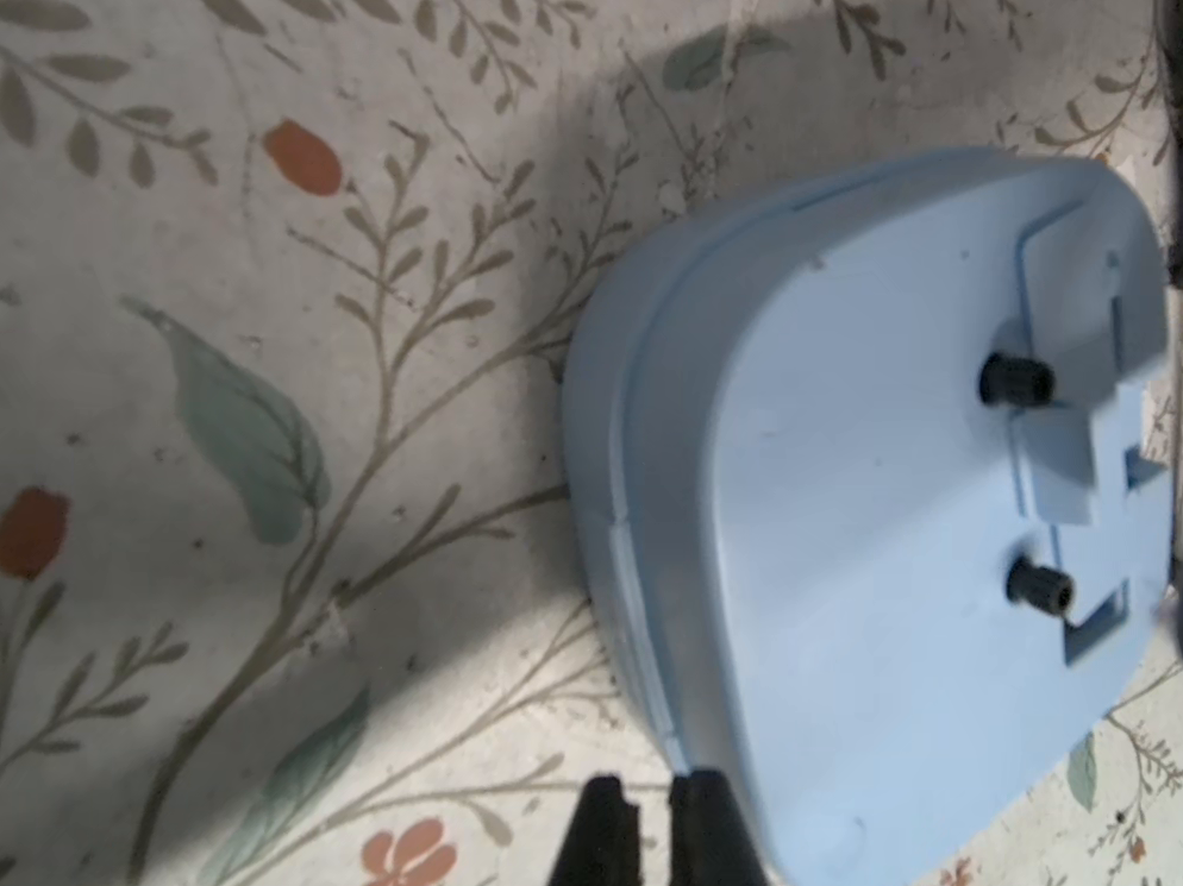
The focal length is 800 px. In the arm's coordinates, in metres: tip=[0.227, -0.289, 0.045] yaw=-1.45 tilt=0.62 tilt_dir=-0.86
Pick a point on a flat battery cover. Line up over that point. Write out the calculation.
Flat battery cover: pixel (1081, 291)
Going straight down, the gripper lands at: (540, 694)
Gap right in the picture ~ 0.058 m
Gap up in the picture ~ 0.057 m
Picture right, in the arm's axes = (cos(yaw), sin(yaw)) = (cos(-1.45), sin(-1.45)) = (0.121, -0.993)
Picture up, in the arm's axes = (-sin(yaw), cos(yaw)) = (0.993, 0.121)
Move = gap right * picture right + gap up * picture up = 0.058 * (0.121, -0.993) + 0.057 * (0.993, 0.121) = (0.064, -0.051) m
Target = tip + move = (0.227, -0.289) + (0.064, -0.051) = (0.291, -0.340) m
Length of the move = sqrt(0.064**2 + (-0.051)**2) = 0.082 m
Lined up to begin with (within 0.02 m)? 0.082 >= 0.02, so no
